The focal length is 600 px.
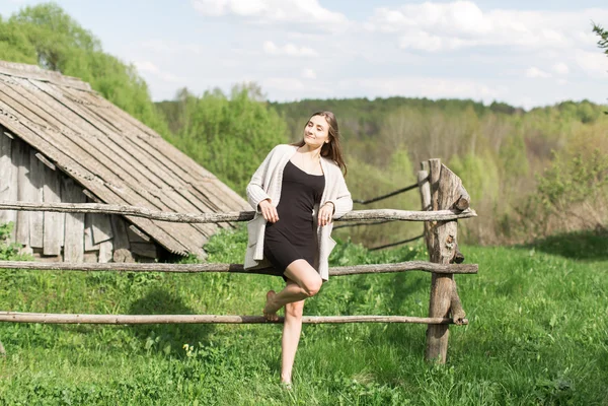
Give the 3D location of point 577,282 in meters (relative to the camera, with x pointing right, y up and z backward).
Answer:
(3.12, -0.91, -6.89)

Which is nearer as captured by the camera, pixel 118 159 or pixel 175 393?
pixel 175 393

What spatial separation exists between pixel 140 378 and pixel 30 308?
9.10 feet

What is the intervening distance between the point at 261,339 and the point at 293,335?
1.34 metres

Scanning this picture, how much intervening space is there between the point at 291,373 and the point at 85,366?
6.02 ft

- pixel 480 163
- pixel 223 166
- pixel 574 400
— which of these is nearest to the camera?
pixel 574 400

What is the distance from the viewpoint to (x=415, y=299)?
6363mm

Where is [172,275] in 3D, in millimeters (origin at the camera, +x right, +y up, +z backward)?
(-1477, -816, -6805)

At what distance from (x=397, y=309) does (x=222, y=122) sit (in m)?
23.4

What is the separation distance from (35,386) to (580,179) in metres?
15.1

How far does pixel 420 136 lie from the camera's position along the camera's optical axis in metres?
51.3

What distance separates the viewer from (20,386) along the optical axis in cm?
425

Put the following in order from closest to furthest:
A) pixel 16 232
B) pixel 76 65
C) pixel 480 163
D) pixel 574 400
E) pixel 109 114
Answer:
1. pixel 574 400
2. pixel 16 232
3. pixel 109 114
4. pixel 76 65
5. pixel 480 163

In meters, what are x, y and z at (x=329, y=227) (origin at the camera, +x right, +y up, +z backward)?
(0.18, -0.17, -4.26)

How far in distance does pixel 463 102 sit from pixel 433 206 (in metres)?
69.6

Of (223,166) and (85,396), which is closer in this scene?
(85,396)

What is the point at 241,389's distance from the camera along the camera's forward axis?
412 centimetres

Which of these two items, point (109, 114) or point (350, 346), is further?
point (109, 114)

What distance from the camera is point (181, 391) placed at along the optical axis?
4102 millimetres

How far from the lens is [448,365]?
4.52 meters

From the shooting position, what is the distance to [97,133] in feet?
30.6

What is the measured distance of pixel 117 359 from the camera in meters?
5.10

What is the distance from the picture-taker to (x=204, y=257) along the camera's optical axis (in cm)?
754
